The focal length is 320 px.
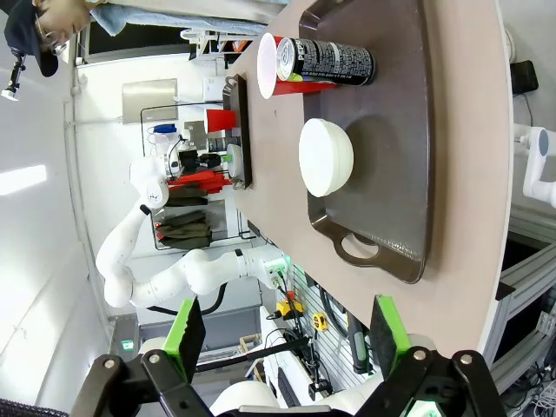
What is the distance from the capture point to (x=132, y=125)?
12.989 ft

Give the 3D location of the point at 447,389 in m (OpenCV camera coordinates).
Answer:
(0.054, 0.057, 0.082)

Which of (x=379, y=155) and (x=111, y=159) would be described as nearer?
(x=379, y=155)

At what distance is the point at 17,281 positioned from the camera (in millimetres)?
2070

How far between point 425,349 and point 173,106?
179.63 inches

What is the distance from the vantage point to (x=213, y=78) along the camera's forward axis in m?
4.026

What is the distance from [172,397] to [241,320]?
553.2cm

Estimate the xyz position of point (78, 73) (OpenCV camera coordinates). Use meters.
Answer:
(-2.894, -2.017, 3.501)

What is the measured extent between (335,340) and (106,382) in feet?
3.004

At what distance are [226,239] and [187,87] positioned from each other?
8.106 ft

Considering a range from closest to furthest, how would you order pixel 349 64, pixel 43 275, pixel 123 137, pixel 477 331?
pixel 477 331
pixel 349 64
pixel 43 275
pixel 123 137

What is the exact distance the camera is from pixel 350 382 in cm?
83.6

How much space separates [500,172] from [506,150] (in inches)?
0.79

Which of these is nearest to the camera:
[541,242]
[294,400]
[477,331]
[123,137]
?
[477,331]

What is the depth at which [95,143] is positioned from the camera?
383.7cm

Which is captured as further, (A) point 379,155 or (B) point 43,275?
(B) point 43,275

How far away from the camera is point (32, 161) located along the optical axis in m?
2.539

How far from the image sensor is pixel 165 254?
4.674 m

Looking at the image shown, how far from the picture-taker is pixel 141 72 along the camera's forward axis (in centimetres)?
382.7

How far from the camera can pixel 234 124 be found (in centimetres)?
110.1

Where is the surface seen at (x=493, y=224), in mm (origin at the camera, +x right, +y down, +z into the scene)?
(190, 8, 241)

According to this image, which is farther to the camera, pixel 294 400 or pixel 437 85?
pixel 294 400

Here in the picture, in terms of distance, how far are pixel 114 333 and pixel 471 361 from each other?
19.005ft
